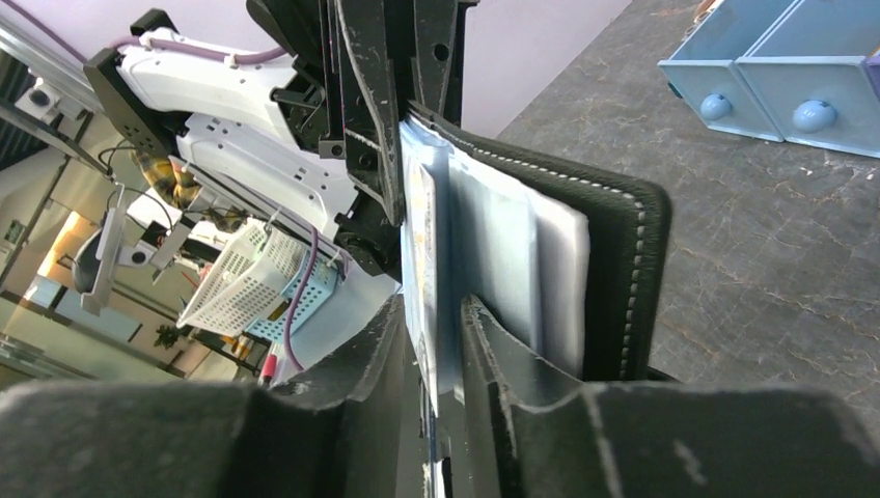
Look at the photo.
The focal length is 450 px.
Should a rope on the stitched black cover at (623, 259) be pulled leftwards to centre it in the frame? yes
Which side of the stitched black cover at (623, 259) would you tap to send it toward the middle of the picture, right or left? right
